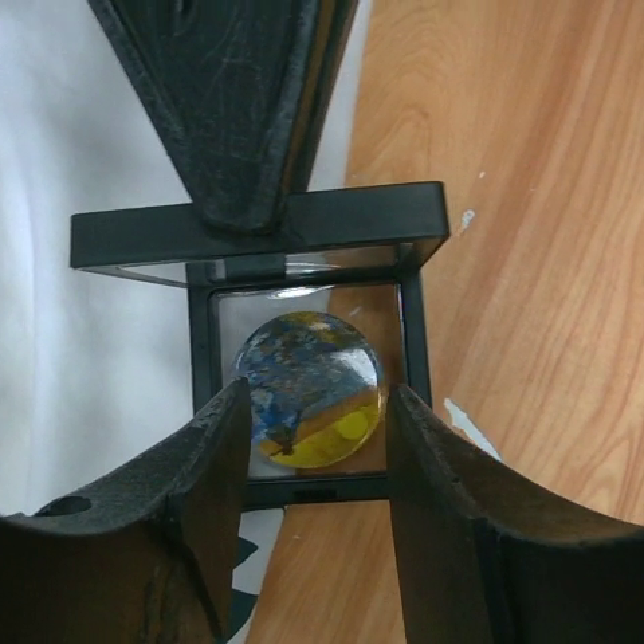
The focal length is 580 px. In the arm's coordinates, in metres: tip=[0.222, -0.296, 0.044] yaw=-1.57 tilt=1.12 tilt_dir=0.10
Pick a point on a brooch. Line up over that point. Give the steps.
Brooch: pixel (309, 376)
Going straight down, the gripper lands at: (321, 396)
Gap right in the image: about -0.003 m
Gap up in the image: about 0.005 m
Image right, in the arm's axes = (cos(yaw), sin(yaw)) = (cos(-1.57), sin(-1.57)) = (0.001, -1.000)
Image up, in the arm's axes = (-sin(yaw), cos(yaw)) = (1.000, 0.001)
Move = gap right * image right + gap up * image up = -0.003 * (0.001, -1.000) + 0.005 * (1.000, 0.001) = (0.005, 0.003) m
New position = tip + move = (0.222, -0.296) + (0.005, 0.003) = (0.227, -0.293) m
Length of the move = sqrt(0.005^2 + 0.003^2) = 0.006 m
Lined up before moving (within 0.02 m)? 0.006 < 0.02, so yes
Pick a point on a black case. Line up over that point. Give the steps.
Black case: pixel (262, 226)
Going straight down, the gripper lands at: (321, 396)
Gap right in the image: about 0.002 m
Gap up in the image: about 0.022 m
Image right, in the arm's axes = (cos(yaw), sin(yaw)) = (cos(-1.57), sin(-1.57)) = (0.001, -1.000)
Image up, in the arm's axes = (-sin(yaw), cos(yaw)) = (1.000, 0.001)
Move = gap right * image right + gap up * image up = 0.002 * (0.001, -1.000) + 0.022 * (1.000, 0.001) = (0.022, -0.002) m
New position = tip + move = (0.222, -0.296) + (0.022, -0.002) = (0.244, -0.298) m
Length of the move = sqrt(0.022^2 + (-0.002)^2) = 0.022 m
Lined up before moving (within 0.02 m)? 0.022 >= 0.02, so no
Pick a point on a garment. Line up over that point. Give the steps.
Garment: pixel (14, 309)
Going straight down, the gripper lands at: (321, 396)
Gap right in the image: about -0.105 m
Gap up in the image: about 0.030 m
Image right, in the arm's axes = (cos(yaw), sin(yaw)) = (cos(-1.57), sin(-1.57)) = (0.001, -1.000)
Image up, in the arm's axes = (-sin(yaw), cos(yaw)) = (1.000, 0.001)
Move = gap right * image right + gap up * image up = -0.105 * (0.001, -1.000) + 0.030 * (1.000, 0.001) = (0.030, 0.105) m
New position = tip + move = (0.222, -0.296) + (0.030, 0.105) = (0.252, -0.191) m
Length of the move = sqrt(0.030^2 + 0.105^2) = 0.109 m
Lined up before moving (within 0.02 m)? 0.109 >= 0.02, so no
